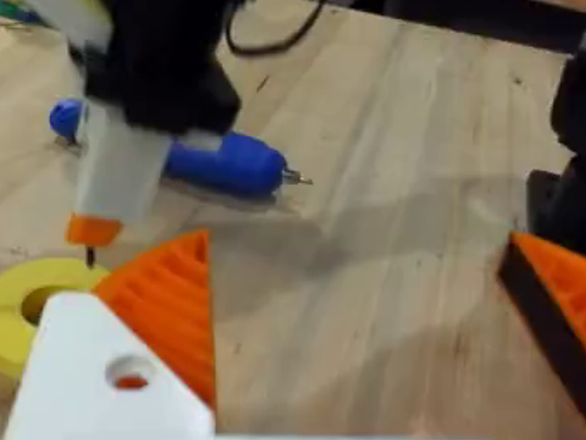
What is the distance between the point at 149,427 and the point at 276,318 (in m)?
0.284

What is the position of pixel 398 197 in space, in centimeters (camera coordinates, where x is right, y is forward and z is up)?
(8.7, 54.4, 1.9)

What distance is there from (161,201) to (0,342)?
18.6cm

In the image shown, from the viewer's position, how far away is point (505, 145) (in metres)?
0.655

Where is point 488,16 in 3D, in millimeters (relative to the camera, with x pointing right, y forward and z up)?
(537, 1833, 566)

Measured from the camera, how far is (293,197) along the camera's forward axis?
518mm

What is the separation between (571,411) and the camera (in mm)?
385

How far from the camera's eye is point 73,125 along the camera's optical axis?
1.676 feet

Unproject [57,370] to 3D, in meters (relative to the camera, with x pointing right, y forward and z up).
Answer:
(-0.050, 0.128, -0.032)

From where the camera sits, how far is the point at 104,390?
126 mm

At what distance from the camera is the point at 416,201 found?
1.783 ft

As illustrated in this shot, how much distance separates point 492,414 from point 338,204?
0.680 feet

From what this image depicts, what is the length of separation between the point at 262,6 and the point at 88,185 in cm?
70.9

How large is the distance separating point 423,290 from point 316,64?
0.394 meters

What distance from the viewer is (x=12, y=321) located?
33.9 cm

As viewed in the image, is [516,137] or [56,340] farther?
[516,137]

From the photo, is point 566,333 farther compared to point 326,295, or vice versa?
point 326,295

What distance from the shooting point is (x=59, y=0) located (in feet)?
0.752

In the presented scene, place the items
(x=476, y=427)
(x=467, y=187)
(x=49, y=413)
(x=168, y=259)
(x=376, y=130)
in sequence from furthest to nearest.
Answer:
(x=376, y=130) → (x=467, y=187) → (x=476, y=427) → (x=168, y=259) → (x=49, y=413)

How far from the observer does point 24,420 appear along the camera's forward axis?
0.116 m

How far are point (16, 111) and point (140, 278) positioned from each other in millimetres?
466

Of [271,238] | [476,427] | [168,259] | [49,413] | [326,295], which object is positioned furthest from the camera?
[271,238]

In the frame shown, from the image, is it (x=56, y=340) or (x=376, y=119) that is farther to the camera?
(x=376, y=119)
